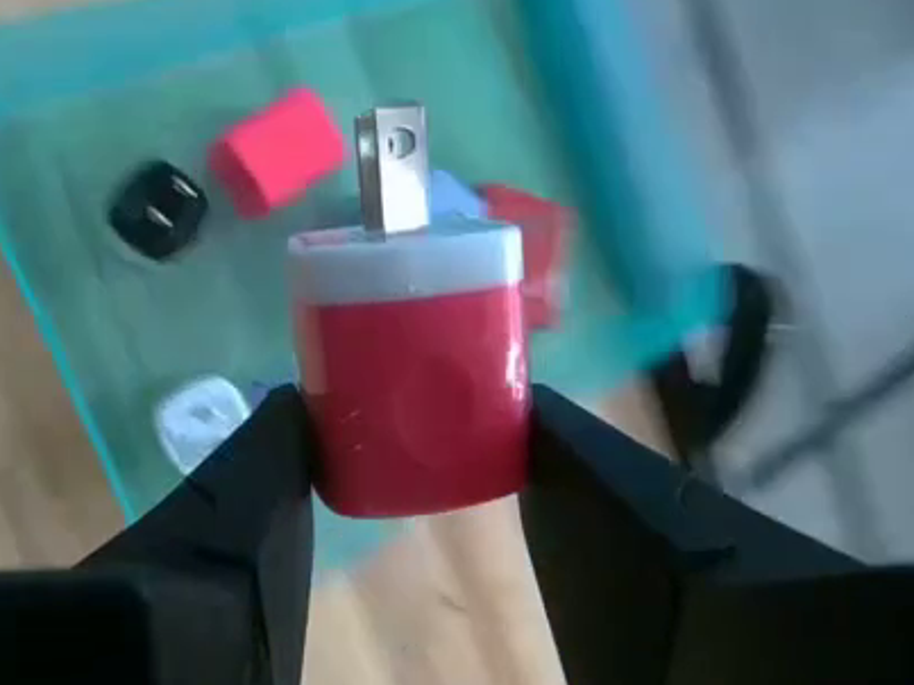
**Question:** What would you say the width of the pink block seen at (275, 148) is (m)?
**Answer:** 0.032m

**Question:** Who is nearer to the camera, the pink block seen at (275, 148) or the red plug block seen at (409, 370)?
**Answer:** the red plug block

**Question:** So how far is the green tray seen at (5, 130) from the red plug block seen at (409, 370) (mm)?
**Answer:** 221mm

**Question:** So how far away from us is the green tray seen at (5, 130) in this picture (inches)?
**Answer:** 10.0in

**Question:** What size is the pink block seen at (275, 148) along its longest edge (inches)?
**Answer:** 1.9in

